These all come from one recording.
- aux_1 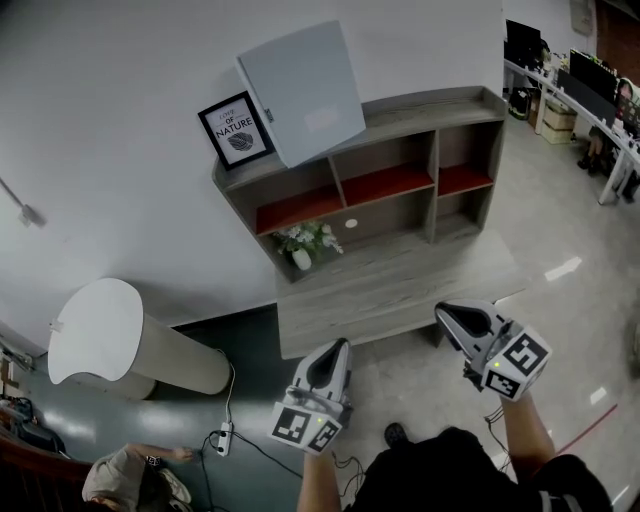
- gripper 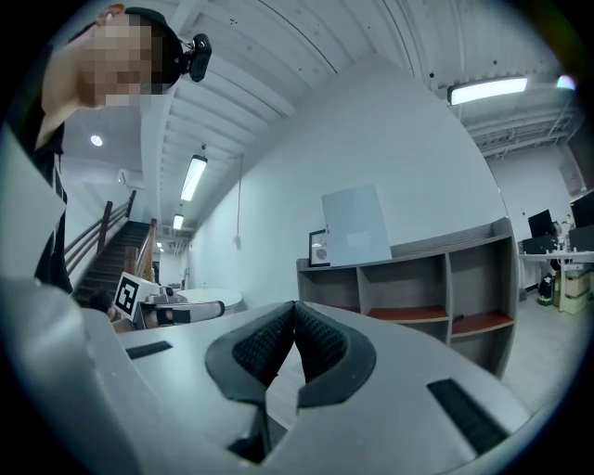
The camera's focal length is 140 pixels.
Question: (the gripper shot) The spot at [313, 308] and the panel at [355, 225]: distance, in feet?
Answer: 1.7 feet

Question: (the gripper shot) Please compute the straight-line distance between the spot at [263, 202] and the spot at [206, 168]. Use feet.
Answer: 5.1 feet

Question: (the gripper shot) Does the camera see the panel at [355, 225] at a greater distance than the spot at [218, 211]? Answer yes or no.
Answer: No

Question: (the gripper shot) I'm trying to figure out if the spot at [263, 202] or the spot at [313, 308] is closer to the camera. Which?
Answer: The spot at [313, 308]

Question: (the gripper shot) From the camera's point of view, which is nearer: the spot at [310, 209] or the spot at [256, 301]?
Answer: The spot at [310, 209]

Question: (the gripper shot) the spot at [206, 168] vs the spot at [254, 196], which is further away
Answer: The spot at [206, 168]

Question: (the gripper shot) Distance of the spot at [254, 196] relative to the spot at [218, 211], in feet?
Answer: 4.0 feet

